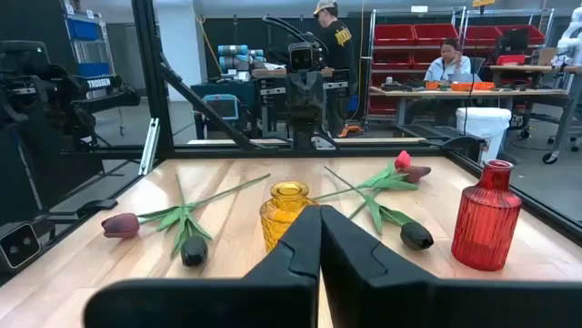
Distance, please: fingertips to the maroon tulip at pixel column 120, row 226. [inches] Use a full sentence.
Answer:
The distance separating the maroon tulip at pixel column 120, row 226 from the fingertips is 15.7 in.
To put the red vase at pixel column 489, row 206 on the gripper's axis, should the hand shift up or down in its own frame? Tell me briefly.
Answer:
The gripper should go down.
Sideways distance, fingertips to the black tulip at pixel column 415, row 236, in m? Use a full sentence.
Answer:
The lateral move that lines the hand up with the black tulip at pixel column 415, row 236 is 0.145 m right.
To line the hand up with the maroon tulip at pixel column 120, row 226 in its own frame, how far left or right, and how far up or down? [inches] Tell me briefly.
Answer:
Shift 10.0 in left and 6.6 in down.
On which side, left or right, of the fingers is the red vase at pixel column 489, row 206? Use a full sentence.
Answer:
The red vase at pixel column 489, row 206 is positioned to the gripper's right.
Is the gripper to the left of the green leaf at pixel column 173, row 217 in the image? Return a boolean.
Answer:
False
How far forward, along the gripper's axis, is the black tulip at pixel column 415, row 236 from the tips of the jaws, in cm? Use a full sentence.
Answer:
The black tulip at pixel column 415, row 236 lies ahead of the gripper tips, along the gripper axis, by 22.4 cm.
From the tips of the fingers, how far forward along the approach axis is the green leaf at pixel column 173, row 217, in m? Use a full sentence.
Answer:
To be level with the green leaf at pixel column 173, row 217, the gripper must still advance 0.306 m.
